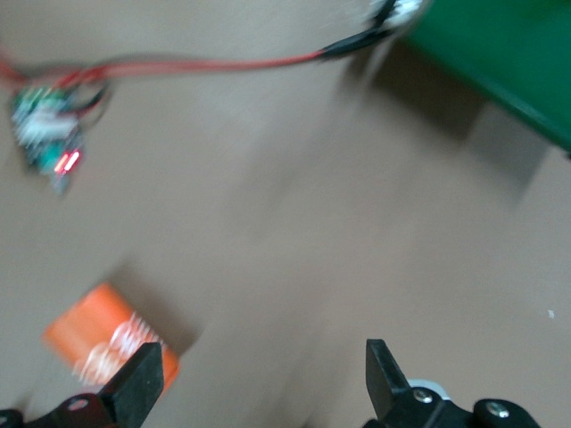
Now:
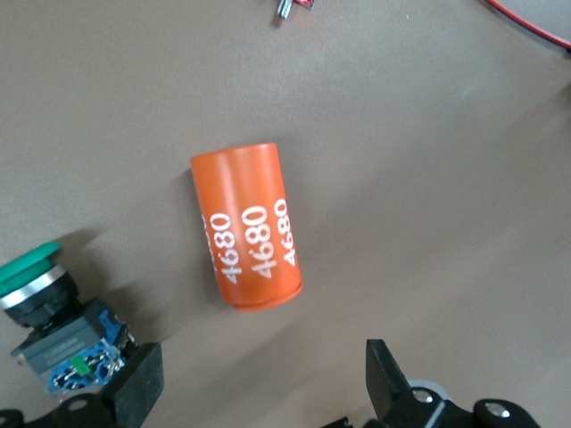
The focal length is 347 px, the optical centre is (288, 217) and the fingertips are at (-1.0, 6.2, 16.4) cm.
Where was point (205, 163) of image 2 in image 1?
[54, 332]
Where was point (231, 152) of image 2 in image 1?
[67, 317]
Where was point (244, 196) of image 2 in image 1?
[91, 338]
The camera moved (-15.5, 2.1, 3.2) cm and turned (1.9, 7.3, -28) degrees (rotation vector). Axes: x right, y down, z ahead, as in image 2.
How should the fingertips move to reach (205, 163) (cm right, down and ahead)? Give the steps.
Match in image 1: (54, 332)
Lens distortion: small
With the camera's turn undone = (54, 332) rotated by (-1.9, -7.3, 28) degrees = (-51, 208)
Shift in x = -51 - 205 = -256 px
Pixels from centre = -51 - 288 = -339 px
Depth = (focal length * move right - pixels from centre * move ahead) / shift = (347 * (-15.5) - (-339) * 3.2) / (-256) = (-5378.5 - (-1084.8)) / (-256) = -4293.7 / (-256) = 16.8 cm
Right of the camera = (x - centre x) * depth / focal length = (205 - 288) * 16.8 / 347 = -4.0 cm
Down from the camera = (y - centre y) * depth / focal length = (163 - 217) * 16.8 / 347 = -2.6 cm
From the fingertips = (right, down, depth) - fingertips = (-4.0, -2.6, 16.8) - (-1.0, 6.2, 16.4) = (-3.0, -8.8, 0.4) cm
Between the fingers? no
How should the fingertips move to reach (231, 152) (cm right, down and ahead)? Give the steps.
Match in image 1: (67, 317)
Lens distortion: small
With the camera's turn undone = (67, 317) rotated by (-1.9, -7.3, 28) degrees = (-28, 200)
Shift in x = -28 - 231 = -259 px
Pixels from centre = -28 - 288 = -316 px
Depth = (focal length * move right - pixels from centre * move ahead) / shift = (347 * (-15.5) - (-316) * 3.2) / (-259) = (-5378.5 - (-1011.2)) / (-259) = -4367.3 / (-259) = 16.9 cm
Right of the camera = (x - centre x) * depth / focal length = (231 - 288) * 16.9 / 347 = -2.8 cm
Down from the camera = (y - centre y) * depth / focal length = (152 - 217) * 16.9 / 347 = -3.2 cm
From the fingertips = (right, down, depth) - fingertips = (-2.8, -3.2, 16.9) - (-1.0, 6.2, 16.4) = (-1.8, -9.4, 0.5) cm
Between the fingers? no
